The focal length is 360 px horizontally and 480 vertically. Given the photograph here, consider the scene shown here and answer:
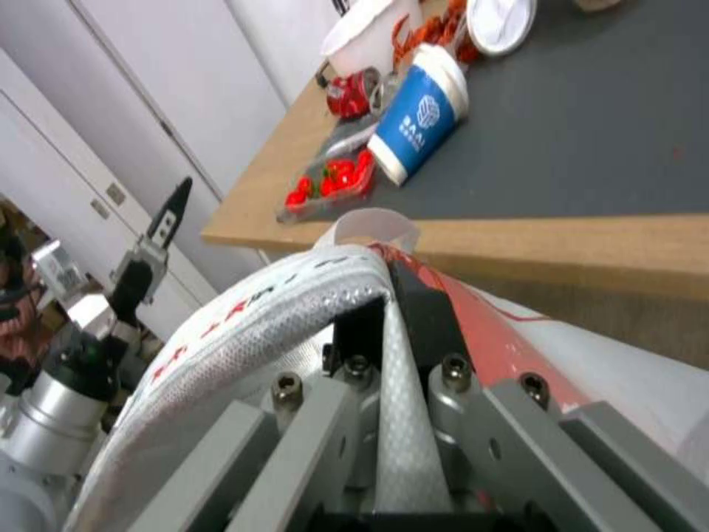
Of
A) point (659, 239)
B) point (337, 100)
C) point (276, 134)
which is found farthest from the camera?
point (276, 134)

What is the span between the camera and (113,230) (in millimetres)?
1016

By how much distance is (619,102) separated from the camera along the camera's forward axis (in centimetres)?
32.3

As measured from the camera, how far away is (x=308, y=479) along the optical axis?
64 mm

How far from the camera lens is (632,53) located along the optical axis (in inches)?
13.62

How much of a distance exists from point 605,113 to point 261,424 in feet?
1.227

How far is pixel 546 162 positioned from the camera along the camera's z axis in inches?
13.25

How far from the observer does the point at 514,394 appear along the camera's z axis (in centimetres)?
8.2

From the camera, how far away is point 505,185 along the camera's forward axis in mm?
353

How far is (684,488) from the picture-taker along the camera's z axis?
63 millimetres

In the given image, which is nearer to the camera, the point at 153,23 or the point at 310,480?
the point at 310,480

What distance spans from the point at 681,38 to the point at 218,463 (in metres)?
0.444

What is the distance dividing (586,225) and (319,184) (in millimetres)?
408

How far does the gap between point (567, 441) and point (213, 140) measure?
4.549 ft

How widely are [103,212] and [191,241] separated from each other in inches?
13.09

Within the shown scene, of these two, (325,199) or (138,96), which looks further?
(138,96)

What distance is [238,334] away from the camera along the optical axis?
113mm

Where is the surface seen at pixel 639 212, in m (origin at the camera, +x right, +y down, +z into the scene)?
(0.204, -0.030, 0.255)

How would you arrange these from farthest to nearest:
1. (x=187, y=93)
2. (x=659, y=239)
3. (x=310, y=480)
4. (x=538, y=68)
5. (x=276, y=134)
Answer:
(x=187, y=93), (x=276, y=134), (x=538, y=68), (x=659, y=239), (x=310, y=480)

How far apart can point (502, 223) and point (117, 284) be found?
0.363m

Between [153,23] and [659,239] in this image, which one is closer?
[659,239]

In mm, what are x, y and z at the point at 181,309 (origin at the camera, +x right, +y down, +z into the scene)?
(-565, 102, 1170)

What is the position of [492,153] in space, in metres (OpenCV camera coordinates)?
(0.150, -0.094, 0.393)
